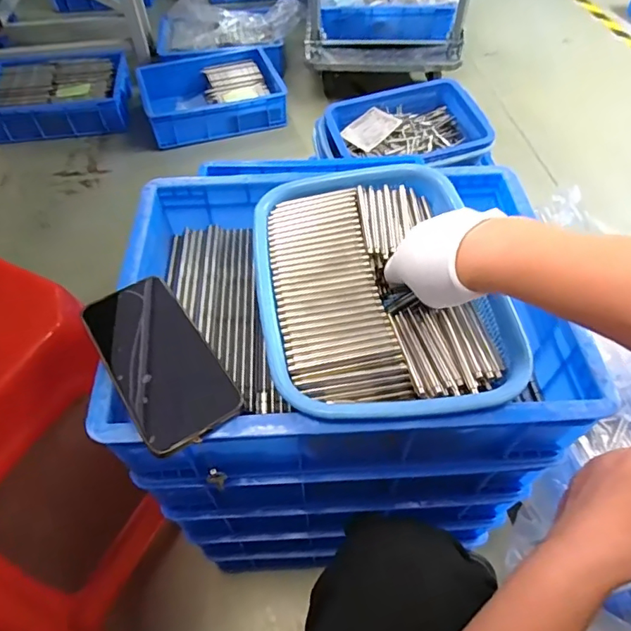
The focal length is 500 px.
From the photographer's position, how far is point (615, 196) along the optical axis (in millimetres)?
1331

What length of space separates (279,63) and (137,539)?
1.488 m

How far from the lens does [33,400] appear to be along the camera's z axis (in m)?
0.481

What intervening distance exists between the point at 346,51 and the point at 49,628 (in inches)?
59.23

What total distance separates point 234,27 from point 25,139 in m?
0.742

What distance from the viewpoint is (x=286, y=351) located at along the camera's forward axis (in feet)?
1.330

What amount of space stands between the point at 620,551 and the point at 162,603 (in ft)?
2.269

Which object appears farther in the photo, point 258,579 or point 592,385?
point 258,579

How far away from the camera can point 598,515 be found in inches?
11.70

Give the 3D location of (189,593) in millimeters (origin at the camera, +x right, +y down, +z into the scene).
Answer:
(-195, 428, 764)

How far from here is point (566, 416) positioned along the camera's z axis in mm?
372

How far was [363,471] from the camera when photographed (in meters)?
0.453

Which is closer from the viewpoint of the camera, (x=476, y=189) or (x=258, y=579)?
(x=476, y=189)

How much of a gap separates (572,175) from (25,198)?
58.07 inches

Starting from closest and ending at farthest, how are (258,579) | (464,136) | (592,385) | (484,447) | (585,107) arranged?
(592,385) < (484,447) < (258,579) < (464,136) < (585,107)

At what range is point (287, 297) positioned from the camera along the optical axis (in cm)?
44.5

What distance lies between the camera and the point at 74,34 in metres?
1.954

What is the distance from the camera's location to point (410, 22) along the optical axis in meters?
1.412

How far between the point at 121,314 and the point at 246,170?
22.06 inches

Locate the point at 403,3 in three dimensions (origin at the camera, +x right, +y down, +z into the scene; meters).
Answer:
(0.249, -0.888, 1.411)

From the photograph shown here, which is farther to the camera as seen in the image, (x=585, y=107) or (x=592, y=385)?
(x=585, y=107)

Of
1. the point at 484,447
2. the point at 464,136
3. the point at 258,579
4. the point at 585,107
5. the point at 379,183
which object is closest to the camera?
the point at 484,447

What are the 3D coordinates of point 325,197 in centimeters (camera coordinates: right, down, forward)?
(1.0, -12.6, 53.1)
